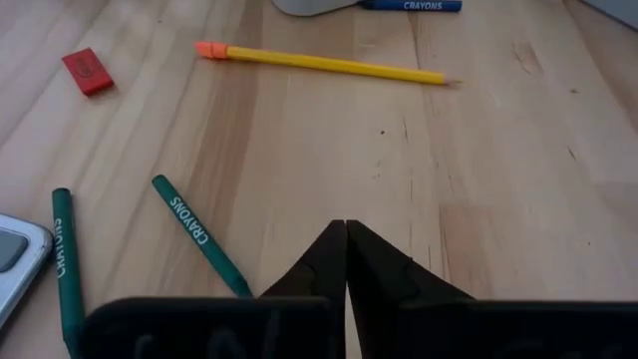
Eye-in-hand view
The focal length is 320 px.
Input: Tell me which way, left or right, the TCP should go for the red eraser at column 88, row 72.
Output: left
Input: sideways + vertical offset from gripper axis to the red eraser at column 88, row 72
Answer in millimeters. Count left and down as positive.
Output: [169, -52]
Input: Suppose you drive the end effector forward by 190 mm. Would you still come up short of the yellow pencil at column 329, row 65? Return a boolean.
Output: False
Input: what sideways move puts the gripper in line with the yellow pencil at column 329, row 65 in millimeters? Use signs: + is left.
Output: 5
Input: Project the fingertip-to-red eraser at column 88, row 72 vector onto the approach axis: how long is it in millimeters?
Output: 133
